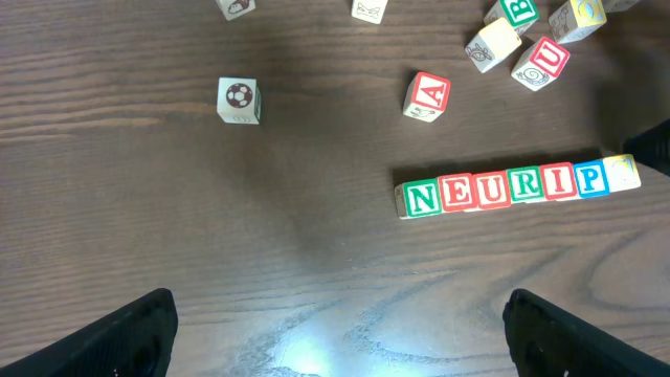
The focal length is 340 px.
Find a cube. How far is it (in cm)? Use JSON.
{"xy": [238, 104], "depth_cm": 27.3}
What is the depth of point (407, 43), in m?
0.323
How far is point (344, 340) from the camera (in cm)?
28.7
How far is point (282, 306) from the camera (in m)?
0.287
